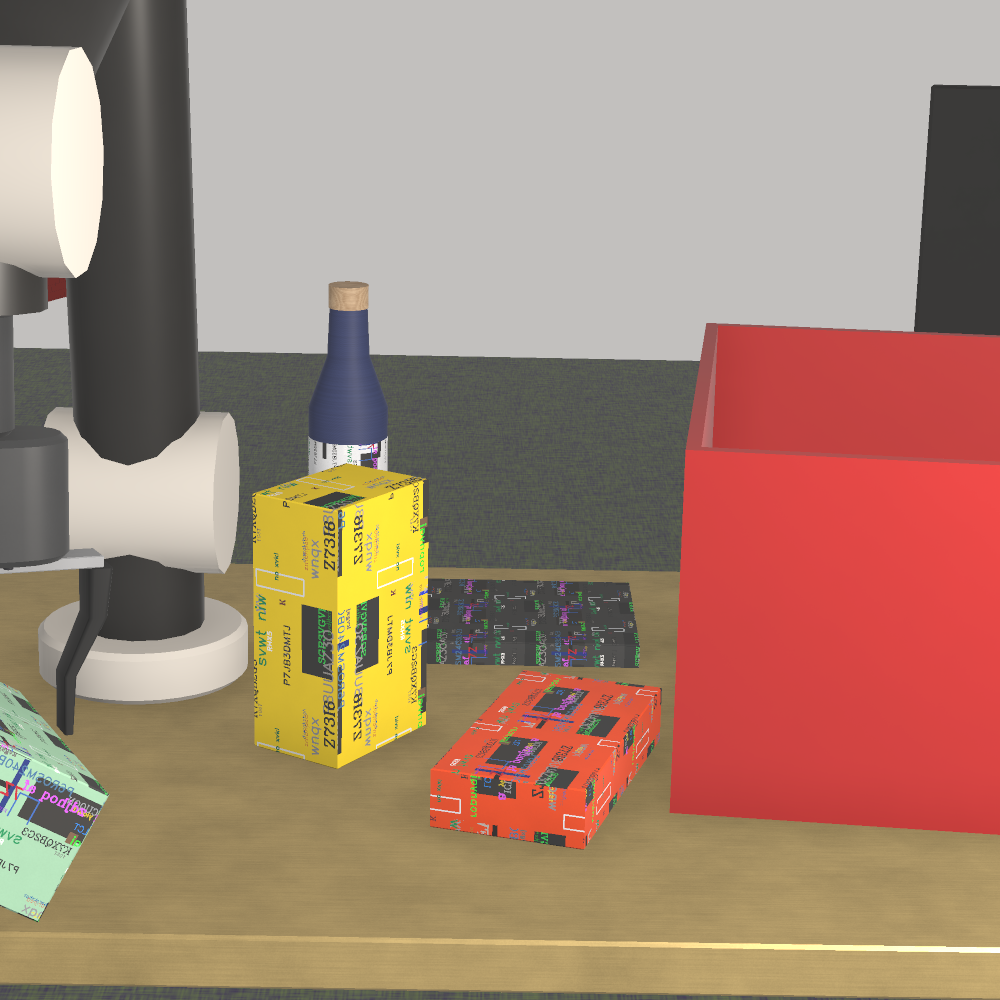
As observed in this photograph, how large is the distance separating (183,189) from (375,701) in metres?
0.34

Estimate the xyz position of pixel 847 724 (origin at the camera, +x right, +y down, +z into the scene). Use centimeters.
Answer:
(20.0, 12.9, 130.3)

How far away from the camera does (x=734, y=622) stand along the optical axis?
4.247 ft

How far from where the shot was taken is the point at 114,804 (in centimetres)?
132.5

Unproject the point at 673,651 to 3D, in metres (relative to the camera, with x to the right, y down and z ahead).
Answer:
(0.123, 0.108, 1.607)

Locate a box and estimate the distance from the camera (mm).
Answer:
(546, 759), 1310 mm

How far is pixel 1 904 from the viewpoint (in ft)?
3.37

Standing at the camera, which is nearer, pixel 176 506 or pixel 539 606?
pixel 176 506

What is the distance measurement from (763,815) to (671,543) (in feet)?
10.31

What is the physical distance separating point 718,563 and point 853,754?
0.453ft

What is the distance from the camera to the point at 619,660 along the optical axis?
1.57 m

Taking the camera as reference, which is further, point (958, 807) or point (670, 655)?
point (670, 655)

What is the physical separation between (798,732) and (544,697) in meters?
0.18

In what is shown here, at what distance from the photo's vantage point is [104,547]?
1.48 metres

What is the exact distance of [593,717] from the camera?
1377 mm

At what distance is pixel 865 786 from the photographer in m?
1.31

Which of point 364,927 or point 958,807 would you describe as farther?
point 958,807

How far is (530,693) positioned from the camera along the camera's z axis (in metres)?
1.42
